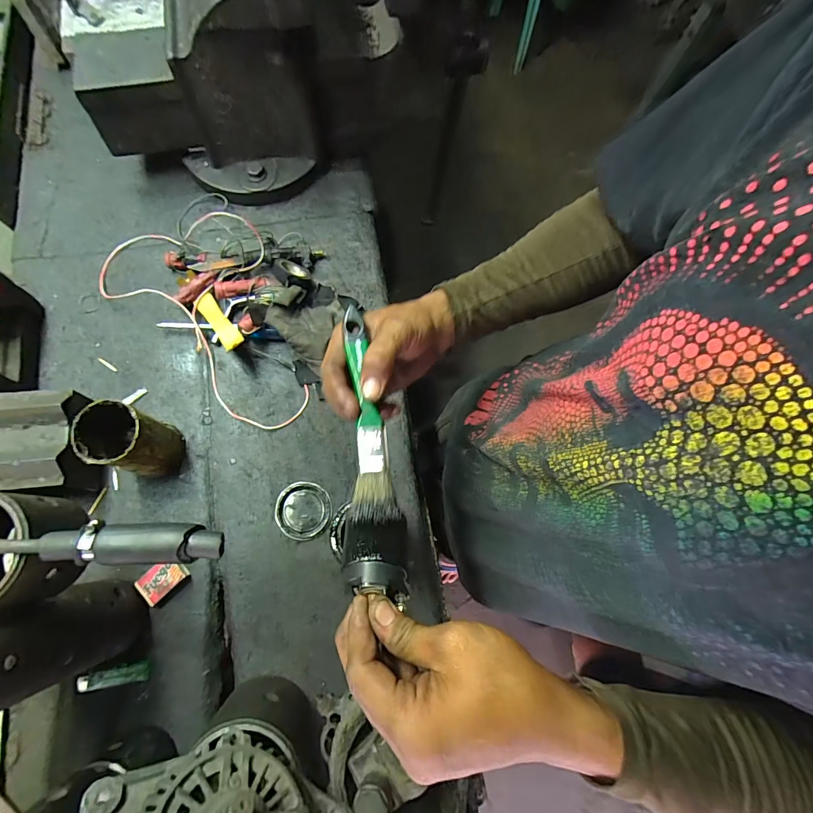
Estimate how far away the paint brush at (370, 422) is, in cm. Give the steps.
Edge pixels: (345, 311), (384, 524)
True size across the view ≈ 17.4 cm
Apparent size = √((384 - 345)² + (524 - 311)²) = 217 px
Focal length ≈ 390 px
Distance from the camera = focal length × true size / apparent size = 390 × 17.4 / 217 = 31.3 cm
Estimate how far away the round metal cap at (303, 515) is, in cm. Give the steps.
Edge pixels: (302, 481), (302, 542)
True size across the view ≈ 8.1 cm
Apparent size = 542 - 481 = 61 px
Distance from the camera = focal length × true size / apparent size = 390 × 8.1 / 61 = 51.8 cm
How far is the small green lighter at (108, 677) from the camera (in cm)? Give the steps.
Edge pixels: (75, 687), (150, 669)
True size across the view ≈ 9.2 cm
Apparent size = √((150 - 75)² + (687 - 669)²) = 77 px
Distance from the camera = focal length × true size / apparent size = 390 × 9.2 / 77 = 46.6 cm
